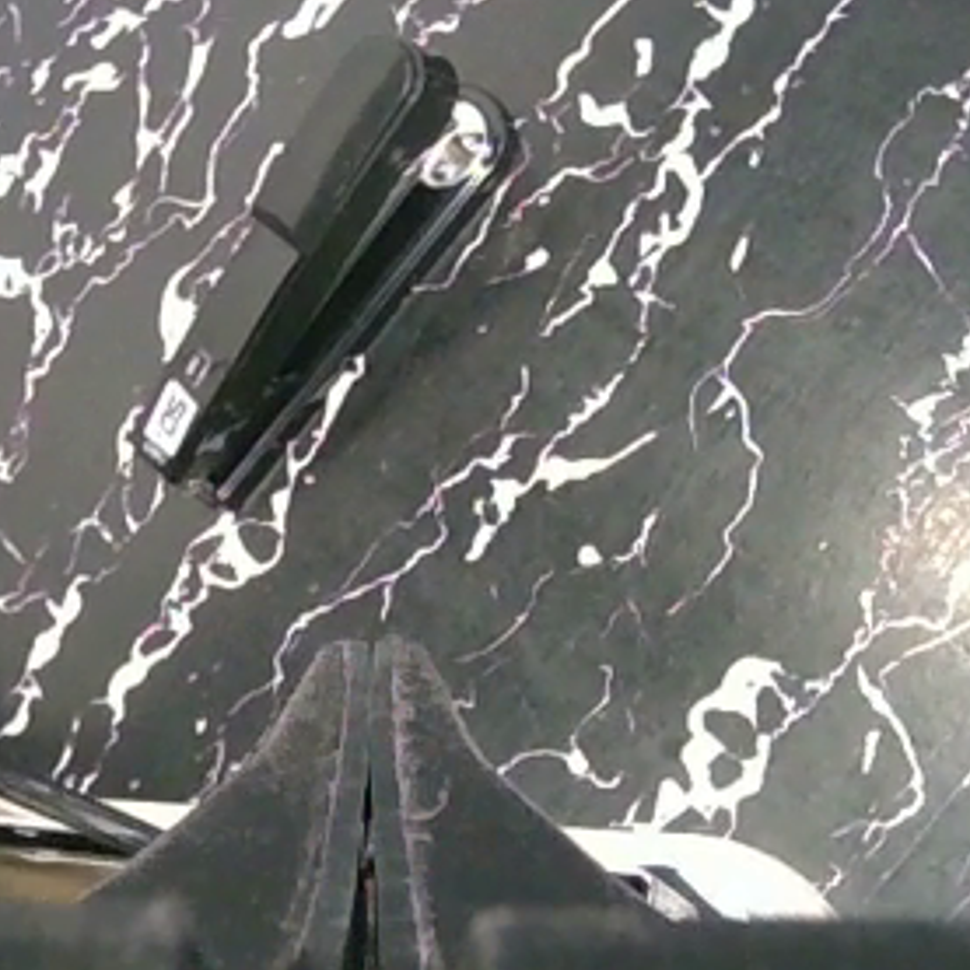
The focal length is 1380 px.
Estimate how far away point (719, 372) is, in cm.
38.5
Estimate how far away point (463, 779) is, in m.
0.104
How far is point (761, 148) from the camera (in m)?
0.390
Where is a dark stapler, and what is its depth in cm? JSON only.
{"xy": [397, 159], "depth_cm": 38.3}
